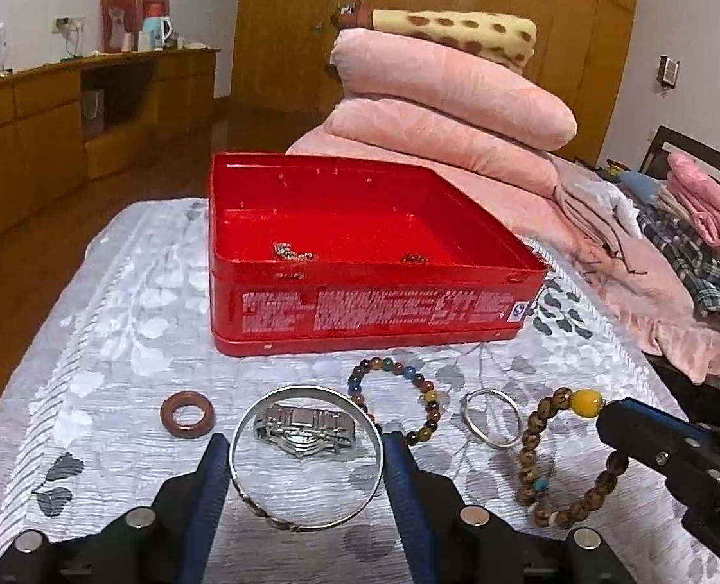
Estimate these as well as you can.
Which is farther out, the surface at x=204, y=144 or the surface at x=190, y=580?
Answer:
the surface at x=204, y=144
Which is farther out, the surface at x=24, y=271 or the surface at x=585, y=487?
Answer:
the surface at x=24, y=271
At what distance from the camera does the surface at x=118, y=314 appear?
Answer:
roughly 239 mm
In this picture, how far from the camera is the surface at x=15, y=184?
Answer:
roughly 1016 mm
I'd like the distance from the camera to the surface at x=526, y=569.
Answer:
roughly 60 mm
